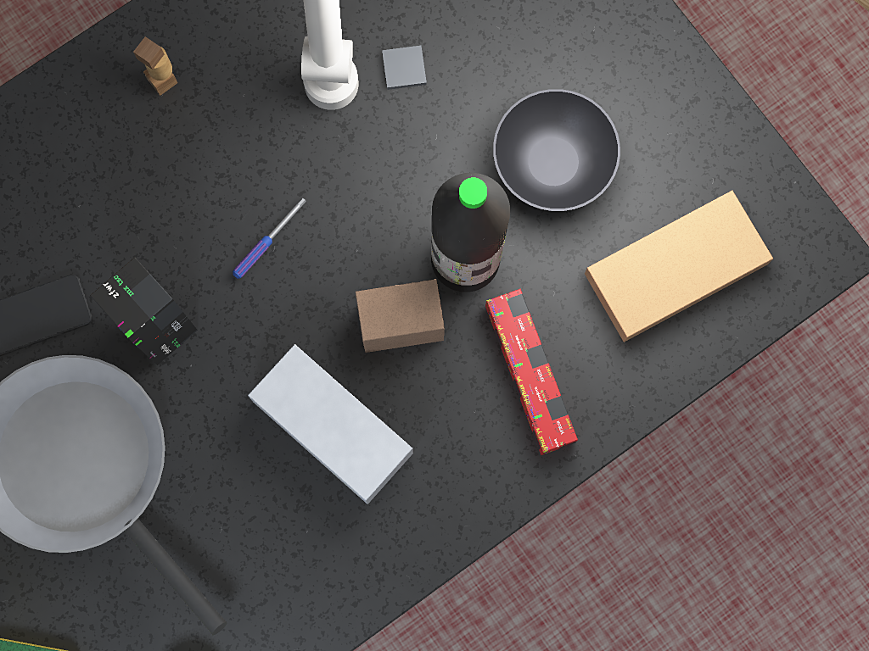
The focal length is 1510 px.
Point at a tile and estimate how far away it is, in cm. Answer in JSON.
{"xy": [404, 67], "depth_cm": 195.4}
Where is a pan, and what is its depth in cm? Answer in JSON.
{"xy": [84, 464], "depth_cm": 185.9}
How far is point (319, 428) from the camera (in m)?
1.81
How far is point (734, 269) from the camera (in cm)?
187.9
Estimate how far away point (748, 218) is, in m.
1.89
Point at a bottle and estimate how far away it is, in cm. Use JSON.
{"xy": [468, 230], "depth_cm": 165.6}
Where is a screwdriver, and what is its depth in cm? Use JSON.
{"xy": [263, 244], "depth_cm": 190.2}
